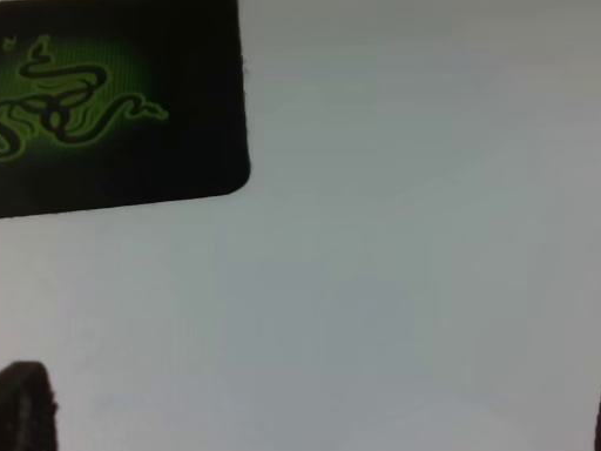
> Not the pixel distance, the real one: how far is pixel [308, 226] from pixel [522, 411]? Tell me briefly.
Around 17.2 cm.
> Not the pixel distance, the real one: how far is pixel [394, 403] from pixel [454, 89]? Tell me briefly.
Around 25.7 cm.
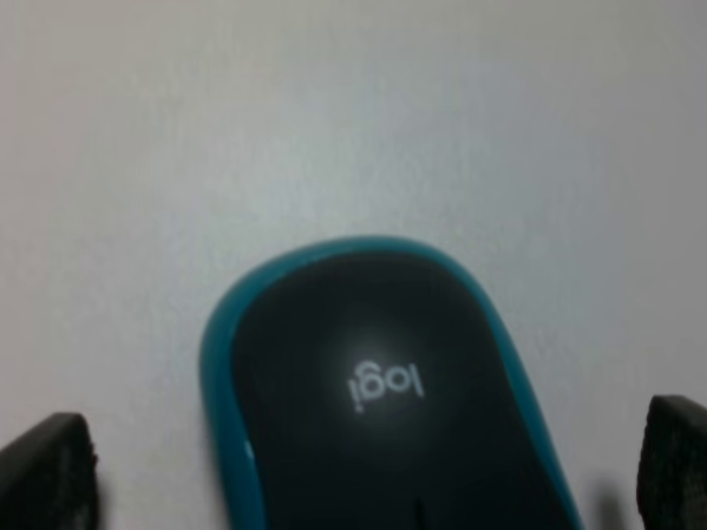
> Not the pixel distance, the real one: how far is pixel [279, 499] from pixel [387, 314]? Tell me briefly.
Around 3.2 cm.
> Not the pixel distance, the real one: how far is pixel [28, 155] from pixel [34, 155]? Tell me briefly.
Around 0.1 cm.
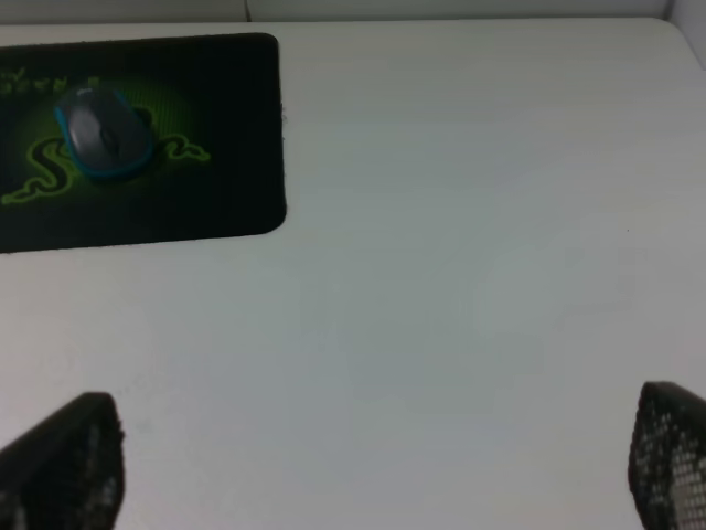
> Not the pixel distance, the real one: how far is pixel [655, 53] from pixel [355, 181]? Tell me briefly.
Around 31.7 cm.
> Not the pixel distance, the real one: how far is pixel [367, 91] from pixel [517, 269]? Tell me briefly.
Around 22.0 cm.
